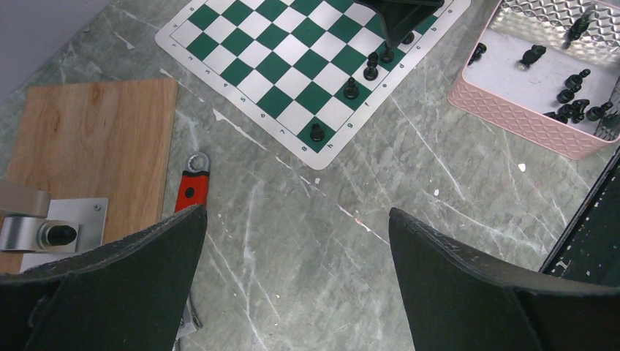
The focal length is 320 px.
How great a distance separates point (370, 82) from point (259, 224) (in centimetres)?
23.4

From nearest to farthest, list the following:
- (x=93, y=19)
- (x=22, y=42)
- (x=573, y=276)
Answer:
1. (x=573, y=276)
2. (x=22, y=42)
3. (x=93, y=19)

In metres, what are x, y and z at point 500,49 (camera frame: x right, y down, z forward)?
(0.253, -0.170, 0.414)

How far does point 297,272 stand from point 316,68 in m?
0.27

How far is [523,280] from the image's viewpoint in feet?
0.23

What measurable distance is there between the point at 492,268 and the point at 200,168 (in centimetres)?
37.1

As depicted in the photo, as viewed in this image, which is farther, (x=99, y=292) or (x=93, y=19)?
(x=93, y=19)

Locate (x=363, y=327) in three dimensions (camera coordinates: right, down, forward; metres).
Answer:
(0.059, 0.164, 0.342)

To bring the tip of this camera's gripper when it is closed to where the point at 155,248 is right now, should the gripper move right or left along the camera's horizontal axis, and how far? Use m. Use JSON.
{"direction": "left", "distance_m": 0.043}

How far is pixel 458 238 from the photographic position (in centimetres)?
35.8

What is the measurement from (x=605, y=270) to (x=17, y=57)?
79.7 centimetres

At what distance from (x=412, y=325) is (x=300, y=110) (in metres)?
0.34

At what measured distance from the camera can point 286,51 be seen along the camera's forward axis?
0.44 metres

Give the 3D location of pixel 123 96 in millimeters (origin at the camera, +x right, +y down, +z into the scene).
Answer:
(-260, -114, 439)

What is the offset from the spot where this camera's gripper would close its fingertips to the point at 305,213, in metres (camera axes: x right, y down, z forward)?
(0.001, 0.026, 0.232)

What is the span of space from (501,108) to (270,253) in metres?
0.32

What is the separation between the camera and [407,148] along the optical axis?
0.39m

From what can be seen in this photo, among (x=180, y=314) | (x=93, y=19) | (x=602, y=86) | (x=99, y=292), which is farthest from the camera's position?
(x=93, y=19)

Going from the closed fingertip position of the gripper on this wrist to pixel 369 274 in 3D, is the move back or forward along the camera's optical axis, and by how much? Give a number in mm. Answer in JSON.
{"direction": "forward", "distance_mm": 207}

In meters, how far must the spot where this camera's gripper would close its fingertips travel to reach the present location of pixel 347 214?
0.23

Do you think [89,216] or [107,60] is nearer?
[89,216]

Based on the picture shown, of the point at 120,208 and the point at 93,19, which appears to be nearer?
the point at 120,208

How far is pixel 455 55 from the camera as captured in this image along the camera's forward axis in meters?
0.42

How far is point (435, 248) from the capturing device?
3.75 inches

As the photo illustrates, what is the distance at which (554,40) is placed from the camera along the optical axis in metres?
0.41

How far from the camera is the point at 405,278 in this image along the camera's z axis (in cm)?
12.3

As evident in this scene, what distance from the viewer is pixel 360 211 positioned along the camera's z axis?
376mm
